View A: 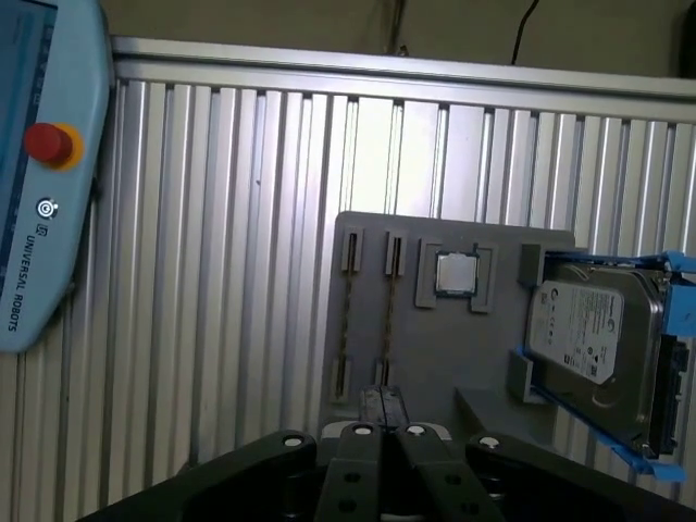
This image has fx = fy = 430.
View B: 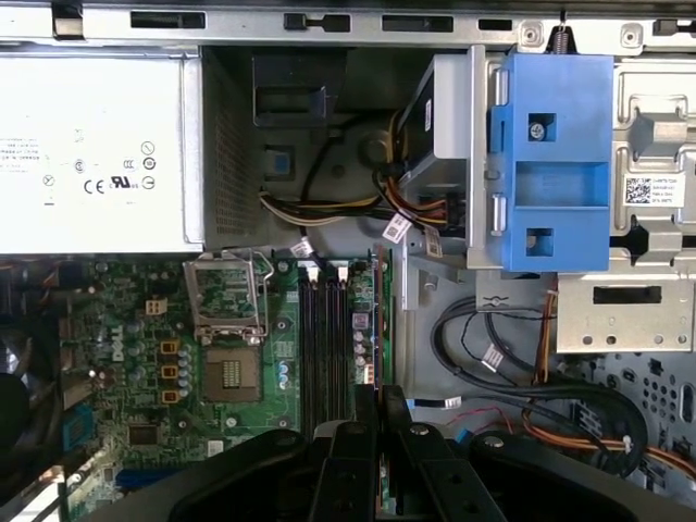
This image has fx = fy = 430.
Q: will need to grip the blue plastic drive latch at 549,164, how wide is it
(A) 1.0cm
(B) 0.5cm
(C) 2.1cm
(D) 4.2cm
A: D
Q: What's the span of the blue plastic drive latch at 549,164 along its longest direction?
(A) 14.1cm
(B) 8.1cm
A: B
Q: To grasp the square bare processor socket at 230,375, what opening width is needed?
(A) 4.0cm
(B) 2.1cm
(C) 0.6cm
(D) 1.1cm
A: A
